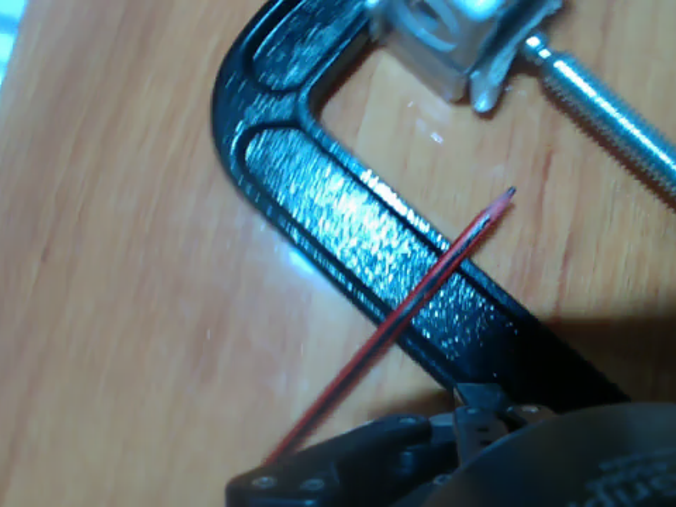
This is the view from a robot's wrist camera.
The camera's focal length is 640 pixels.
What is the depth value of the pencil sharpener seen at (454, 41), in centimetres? 24.0 centimetres, roughly.
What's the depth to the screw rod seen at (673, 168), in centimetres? Approximately 24.3 centimetres.
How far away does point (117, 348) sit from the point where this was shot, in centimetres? Approximately 28.6 centimetres.
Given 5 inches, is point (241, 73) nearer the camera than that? No
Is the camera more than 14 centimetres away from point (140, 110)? Yes
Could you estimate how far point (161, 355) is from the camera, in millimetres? The depth is 283 millimetres.
